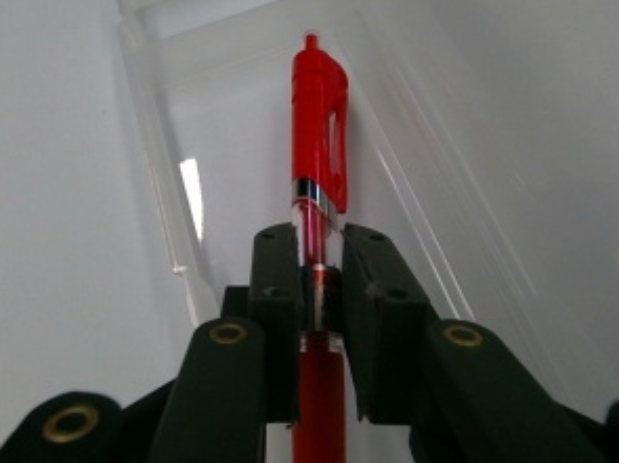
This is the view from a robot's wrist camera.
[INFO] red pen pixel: (315, 135)
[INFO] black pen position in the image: not in the image
